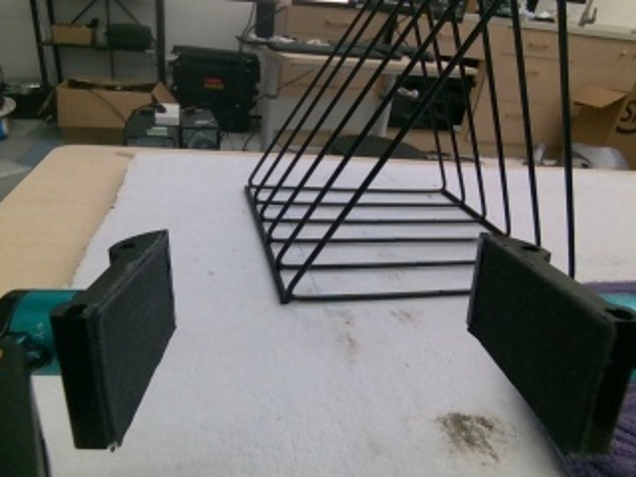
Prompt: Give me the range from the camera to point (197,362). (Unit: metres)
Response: 0.19 m

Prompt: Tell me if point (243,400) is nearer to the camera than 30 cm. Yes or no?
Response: yes

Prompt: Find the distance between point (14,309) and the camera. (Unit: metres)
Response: 0.07 m

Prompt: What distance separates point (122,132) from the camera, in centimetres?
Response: 231 cm

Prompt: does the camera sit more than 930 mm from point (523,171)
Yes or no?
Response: no

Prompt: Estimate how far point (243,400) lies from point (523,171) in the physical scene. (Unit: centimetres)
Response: 46 cm

